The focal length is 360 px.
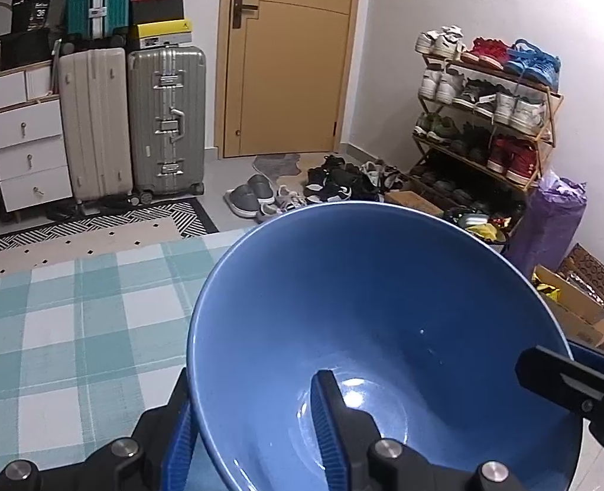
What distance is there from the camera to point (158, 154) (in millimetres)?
1821

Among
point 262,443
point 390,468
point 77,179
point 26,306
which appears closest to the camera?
point 390,468

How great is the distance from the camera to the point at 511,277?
189 millimetres

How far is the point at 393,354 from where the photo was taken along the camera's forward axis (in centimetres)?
20.4

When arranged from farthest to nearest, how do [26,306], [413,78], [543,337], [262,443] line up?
1. [413,78]
2. [26,306]
3. [543,337]
4. [262,443]

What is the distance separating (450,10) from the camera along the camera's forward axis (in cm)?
205.5

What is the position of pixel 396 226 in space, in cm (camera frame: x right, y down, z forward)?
(5.6, -1.2, 20.9)

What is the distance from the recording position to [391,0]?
2.51m

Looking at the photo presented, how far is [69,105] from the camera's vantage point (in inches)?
56.08

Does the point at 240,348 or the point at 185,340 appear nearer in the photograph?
the point at 240,348

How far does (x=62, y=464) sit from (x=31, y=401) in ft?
0.41

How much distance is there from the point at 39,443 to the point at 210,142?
2642 millimetres

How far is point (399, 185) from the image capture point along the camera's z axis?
2.57 metres

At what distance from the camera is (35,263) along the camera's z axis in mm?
1407

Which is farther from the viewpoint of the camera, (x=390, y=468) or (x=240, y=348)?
(x=240, y=348)

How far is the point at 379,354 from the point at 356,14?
3340mm

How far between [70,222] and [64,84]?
78.0 cm

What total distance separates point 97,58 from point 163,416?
6.110ft

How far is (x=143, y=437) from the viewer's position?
80mm

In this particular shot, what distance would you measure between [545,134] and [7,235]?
3.11 meters

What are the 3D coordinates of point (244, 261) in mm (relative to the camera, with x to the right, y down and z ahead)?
(-25, 7, 160)

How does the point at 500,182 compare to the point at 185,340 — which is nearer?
the point at 185,340

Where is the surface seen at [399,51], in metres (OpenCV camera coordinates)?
(0.841, -1.605, 2.613)
